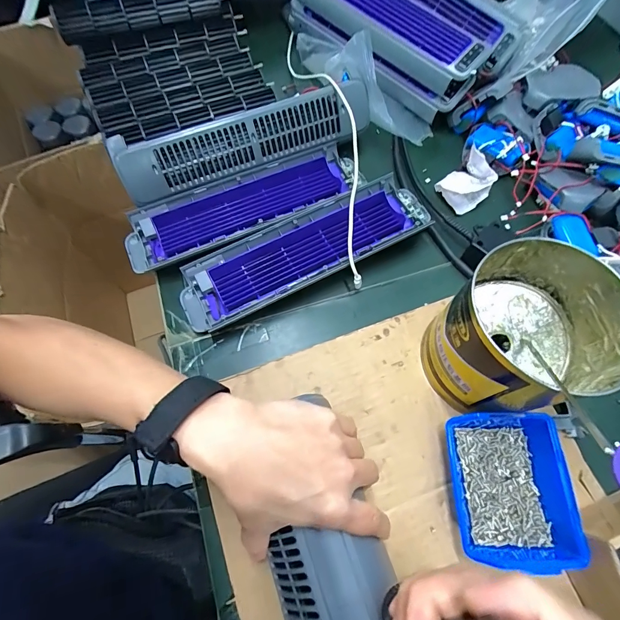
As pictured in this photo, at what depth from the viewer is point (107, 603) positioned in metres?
0.32

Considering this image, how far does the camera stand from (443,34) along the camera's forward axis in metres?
0.46

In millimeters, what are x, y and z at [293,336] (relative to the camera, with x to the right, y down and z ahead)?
(-17, 28, 376)

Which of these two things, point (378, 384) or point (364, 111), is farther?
point (364, 111)

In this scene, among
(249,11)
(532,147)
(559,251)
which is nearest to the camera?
(559,251)

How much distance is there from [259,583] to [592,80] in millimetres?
722

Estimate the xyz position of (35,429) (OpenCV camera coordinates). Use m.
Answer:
(-0.318, 0.138, 0.416)

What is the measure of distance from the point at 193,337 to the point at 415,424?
0.779 feet

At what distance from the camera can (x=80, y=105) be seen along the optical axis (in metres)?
0.93

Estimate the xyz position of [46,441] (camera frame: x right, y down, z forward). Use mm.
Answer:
(-309, 154, 422)

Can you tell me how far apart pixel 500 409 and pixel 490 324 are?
7.9 cm

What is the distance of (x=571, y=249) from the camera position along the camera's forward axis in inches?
11.14

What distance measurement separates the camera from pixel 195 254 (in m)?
0.39

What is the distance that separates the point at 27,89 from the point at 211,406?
121.5 cm

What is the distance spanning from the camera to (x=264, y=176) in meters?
0.43

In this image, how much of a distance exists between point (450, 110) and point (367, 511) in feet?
1.59

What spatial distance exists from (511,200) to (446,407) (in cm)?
27.1

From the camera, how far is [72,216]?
0.80 meters

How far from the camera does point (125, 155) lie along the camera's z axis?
379 millimetres

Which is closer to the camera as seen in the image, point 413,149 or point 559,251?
point 559,251

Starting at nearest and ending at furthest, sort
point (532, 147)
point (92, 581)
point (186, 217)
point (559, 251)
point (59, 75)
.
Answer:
point (559, 251) → point (92, 581) → point (186, 217) → point (532, 147) → point (59, 75)

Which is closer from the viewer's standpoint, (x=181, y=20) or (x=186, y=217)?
(x=186, y=217)

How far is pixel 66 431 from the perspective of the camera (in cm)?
44.4
